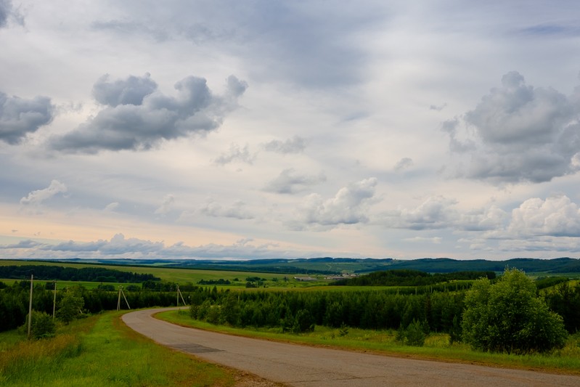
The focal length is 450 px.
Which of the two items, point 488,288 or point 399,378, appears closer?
point 399,378

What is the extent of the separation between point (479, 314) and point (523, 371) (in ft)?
39.8

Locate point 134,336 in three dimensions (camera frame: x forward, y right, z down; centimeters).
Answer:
(3944, -1370, 1261)

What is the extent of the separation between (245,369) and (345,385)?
5.99 metres

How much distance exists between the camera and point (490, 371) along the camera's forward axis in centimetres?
1678

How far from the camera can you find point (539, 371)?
16641 millimetres

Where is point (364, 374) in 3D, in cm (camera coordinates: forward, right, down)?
(1664, 275, 673)

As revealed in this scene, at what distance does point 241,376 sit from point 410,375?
21.1 feet

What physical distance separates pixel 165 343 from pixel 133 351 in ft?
26.4

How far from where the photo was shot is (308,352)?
82.9 feet

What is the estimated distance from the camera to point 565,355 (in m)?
24.4

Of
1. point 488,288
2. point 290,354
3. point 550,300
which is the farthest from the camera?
point 550,300

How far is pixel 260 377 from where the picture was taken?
17.1 m

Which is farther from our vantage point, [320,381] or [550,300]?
[550,300]

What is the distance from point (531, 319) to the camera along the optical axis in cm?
2566

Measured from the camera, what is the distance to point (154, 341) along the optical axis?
113 feet

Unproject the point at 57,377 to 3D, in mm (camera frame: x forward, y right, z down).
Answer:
(16438, -8537, 6750)

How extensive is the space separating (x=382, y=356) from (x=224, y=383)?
9.42m

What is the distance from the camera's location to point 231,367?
65.2 ft

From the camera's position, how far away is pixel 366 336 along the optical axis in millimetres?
66875

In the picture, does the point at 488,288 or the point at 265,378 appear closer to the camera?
the point at 265,378

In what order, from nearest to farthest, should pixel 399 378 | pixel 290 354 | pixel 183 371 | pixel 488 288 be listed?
pixel 399 378, pixel 183 371, pixel 290 354, pixel 488 288

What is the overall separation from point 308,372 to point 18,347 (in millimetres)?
21636
